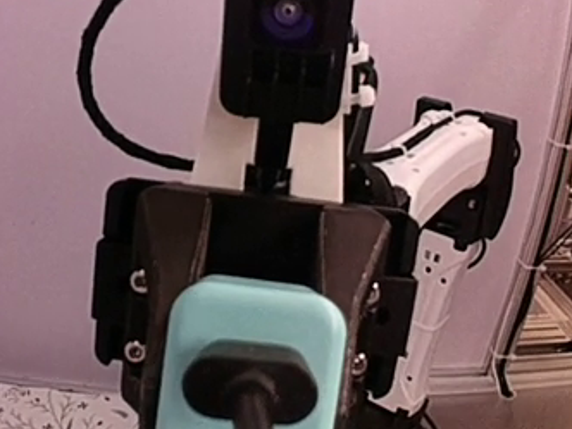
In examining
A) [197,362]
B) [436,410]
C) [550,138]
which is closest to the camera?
[197,362]

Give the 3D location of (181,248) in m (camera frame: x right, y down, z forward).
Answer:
(-0.025, 0.009, 0.142)

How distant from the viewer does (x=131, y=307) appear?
0.544 ft

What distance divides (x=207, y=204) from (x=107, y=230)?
0.04 meters

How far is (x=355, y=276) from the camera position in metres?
0.14

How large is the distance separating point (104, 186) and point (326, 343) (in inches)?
26.63

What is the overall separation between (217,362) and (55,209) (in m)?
0.71

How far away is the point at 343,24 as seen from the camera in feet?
0.51

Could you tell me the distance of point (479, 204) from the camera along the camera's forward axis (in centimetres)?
50.4

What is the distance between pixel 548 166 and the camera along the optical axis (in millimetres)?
754

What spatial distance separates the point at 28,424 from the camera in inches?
26.84

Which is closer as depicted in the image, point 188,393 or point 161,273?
point 188,393

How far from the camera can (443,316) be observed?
55.3 centimetres

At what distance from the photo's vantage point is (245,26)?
158 millimetres

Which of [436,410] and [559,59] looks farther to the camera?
[436,410]

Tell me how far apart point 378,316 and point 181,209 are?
0.237 ft

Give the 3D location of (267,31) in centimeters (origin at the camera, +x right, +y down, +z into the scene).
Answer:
(-0.5, -5.1, 15.8)

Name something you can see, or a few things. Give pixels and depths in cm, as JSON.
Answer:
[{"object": "plug", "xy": [240, 376], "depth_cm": 7.6}]
